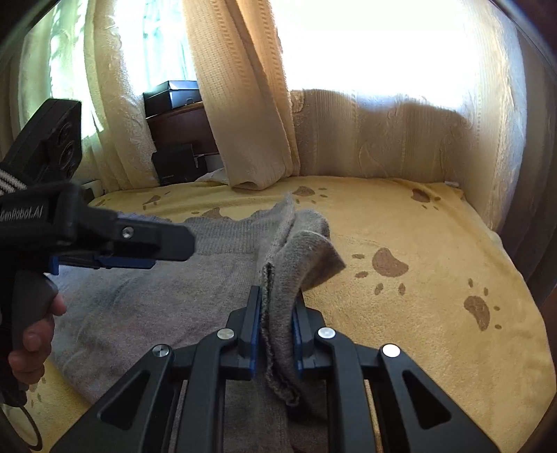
- what depth is the yellow blanket at (417,222) at
- about 24.9 cm
- what depth is the curtains at (244,105) at
- about 27.3 cm
- what depth is the point at (437,243) at
- about 21.3 cm
- what depth is the point at (229,83) at
- about 25.0 cm
